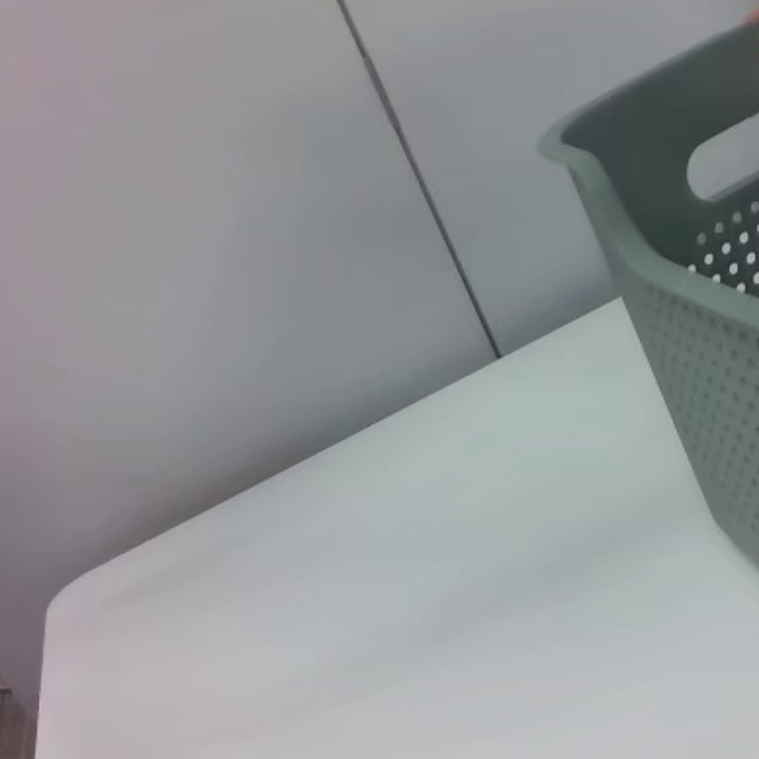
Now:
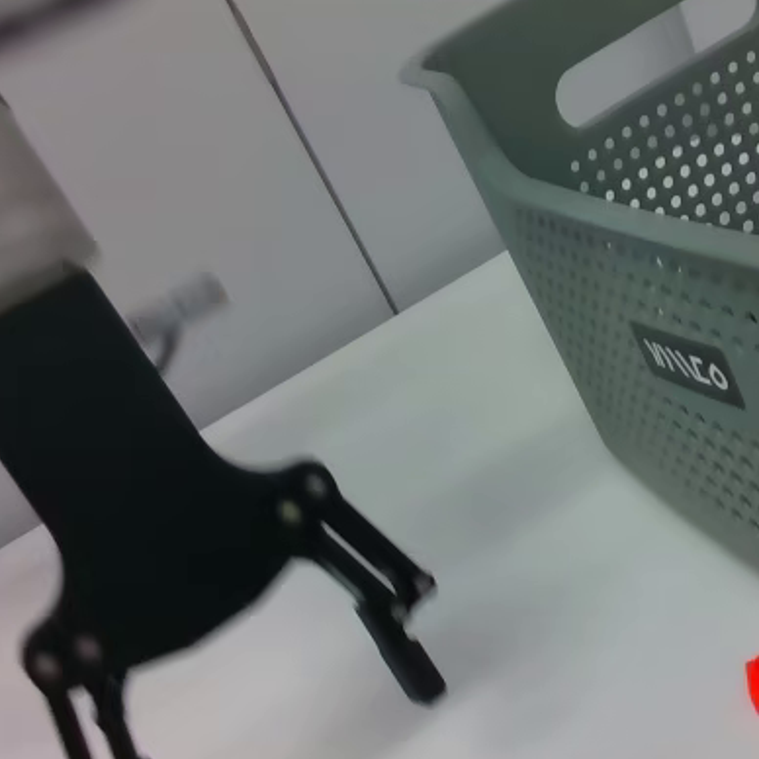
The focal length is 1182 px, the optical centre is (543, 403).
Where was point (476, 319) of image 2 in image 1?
[581, 372]
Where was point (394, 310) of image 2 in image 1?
[496, 351]
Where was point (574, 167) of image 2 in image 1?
[700, 239]
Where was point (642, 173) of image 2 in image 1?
out of view
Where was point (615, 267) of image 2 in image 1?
[751, 358]
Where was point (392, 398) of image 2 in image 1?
[495, 446]
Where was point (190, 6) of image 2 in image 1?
[325, 52]
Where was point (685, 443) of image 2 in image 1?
out of view
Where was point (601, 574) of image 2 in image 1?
[706, 653]
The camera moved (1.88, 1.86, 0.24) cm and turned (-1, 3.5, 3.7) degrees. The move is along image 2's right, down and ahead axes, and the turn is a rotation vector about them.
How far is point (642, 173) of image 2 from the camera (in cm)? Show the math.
Match in image 1: out of view, so can't triangulate
Depth ≈ 53.0 cm
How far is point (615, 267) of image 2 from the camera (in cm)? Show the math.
Match in image 1: (751, 358)
Lens distortion: small
With the camera's turn undone = (751, 358) rotated by (1, -3.5, -3.7) degrees = (674, 327)
Disparity in y = 327 − 267 = 60 px
Pixels from centre = 327 − 403 = -76 px
Depth = (focal length × move down − pixels from centre × move ahead) / disparity = (1182 × 1.86 − (-76) × 0.24) / 60 = (2198.52 − (-18.24)) / 60 = 2216.76 / 60 = 36.9 cm
